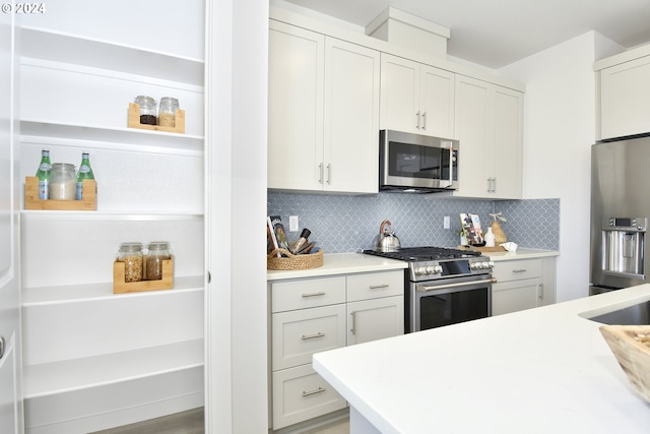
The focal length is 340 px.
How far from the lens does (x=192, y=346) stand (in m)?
1.94

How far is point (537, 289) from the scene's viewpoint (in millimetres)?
2926

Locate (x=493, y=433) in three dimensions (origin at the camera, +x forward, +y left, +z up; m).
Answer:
(0.51, -0.25, -0.33)

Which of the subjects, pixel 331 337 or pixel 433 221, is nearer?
pixel 331 337

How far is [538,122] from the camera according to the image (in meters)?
3.18

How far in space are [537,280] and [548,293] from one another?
0.66ft

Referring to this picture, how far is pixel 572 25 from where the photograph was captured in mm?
2742

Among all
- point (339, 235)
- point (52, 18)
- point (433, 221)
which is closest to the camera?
point (52, 18)

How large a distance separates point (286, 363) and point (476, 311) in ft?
4.85

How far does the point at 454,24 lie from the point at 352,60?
1.09m

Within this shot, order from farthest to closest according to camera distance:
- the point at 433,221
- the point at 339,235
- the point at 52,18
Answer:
the point at 433,221 → the point at 339,235 → the point at 52,18

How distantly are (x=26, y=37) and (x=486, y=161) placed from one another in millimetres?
3178

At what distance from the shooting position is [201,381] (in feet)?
6.97

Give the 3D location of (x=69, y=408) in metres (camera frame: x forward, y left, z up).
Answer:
(1.82, 1.38, -1.03)

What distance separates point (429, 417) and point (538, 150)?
3.35m

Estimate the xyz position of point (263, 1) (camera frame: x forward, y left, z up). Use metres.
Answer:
(1.68, 0.31, 1.08)

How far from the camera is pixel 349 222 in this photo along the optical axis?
2.70 meters

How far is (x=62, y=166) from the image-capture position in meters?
1.55

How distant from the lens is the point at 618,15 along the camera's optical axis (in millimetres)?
2588

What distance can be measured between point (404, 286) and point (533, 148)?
209cm

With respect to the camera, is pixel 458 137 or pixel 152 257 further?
pixel 458 137

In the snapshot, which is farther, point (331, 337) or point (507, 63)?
point (507, 63)

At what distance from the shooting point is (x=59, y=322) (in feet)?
5.67
